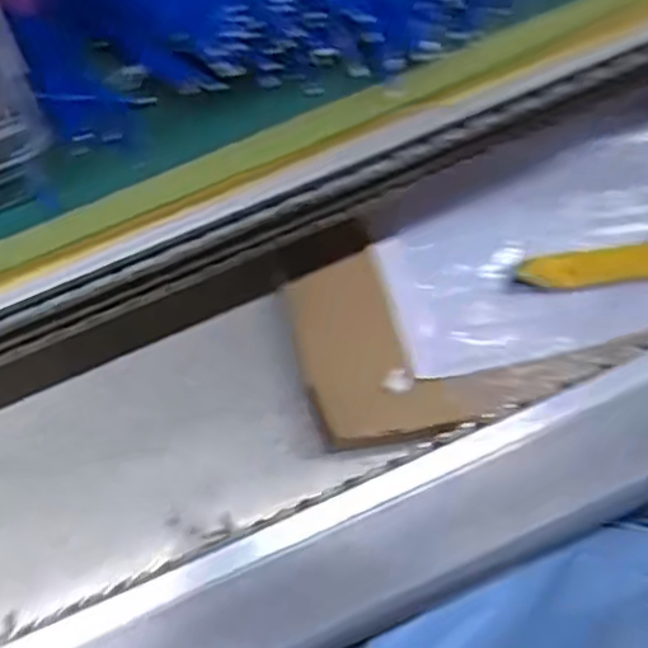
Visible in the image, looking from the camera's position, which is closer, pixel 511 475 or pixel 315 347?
pixel 511 475

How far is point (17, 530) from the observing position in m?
0.370

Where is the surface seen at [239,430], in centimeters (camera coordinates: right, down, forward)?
(-4.7, 5.7, 41.5)

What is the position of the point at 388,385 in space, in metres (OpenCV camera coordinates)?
(0.031, 0.033, 0.428)

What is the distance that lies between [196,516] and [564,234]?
263mm

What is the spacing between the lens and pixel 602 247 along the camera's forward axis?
48.9 cm

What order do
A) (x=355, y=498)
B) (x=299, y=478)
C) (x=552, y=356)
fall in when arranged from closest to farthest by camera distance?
(x=355, y=498) → (x=299, y=478) → (x=552, y=356)

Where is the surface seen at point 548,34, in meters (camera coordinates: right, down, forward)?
(0.096, -0.130, 0.392)

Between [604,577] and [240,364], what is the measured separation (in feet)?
0.660

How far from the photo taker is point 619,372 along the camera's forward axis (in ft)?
1.101

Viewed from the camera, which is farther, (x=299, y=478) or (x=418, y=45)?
(x=299, y=478)

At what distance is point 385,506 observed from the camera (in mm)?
295

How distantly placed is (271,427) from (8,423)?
141 millimetres

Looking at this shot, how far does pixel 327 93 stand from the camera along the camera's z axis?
356mm

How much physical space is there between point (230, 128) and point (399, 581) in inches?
7.69

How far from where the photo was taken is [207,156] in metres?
0.329

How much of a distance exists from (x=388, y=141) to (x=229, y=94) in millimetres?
74

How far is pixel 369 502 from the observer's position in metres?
0.297

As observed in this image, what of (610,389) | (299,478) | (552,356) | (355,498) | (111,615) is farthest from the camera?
(552,356)

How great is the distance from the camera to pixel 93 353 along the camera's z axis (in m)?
0.410

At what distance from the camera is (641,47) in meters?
0.404

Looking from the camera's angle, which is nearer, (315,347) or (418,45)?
(418,45)

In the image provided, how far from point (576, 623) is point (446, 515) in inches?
5.55
